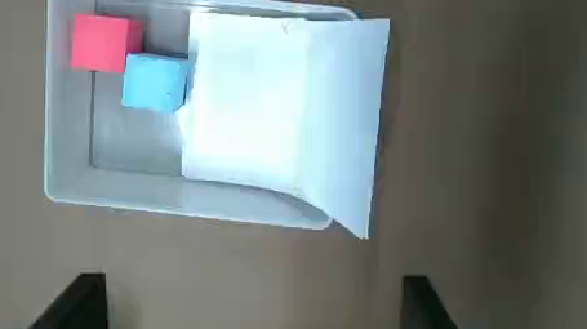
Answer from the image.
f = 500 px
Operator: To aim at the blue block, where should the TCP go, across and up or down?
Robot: left 0.146 m / up 0.046 m
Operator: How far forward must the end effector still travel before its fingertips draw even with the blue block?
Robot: roughly 0.421 m
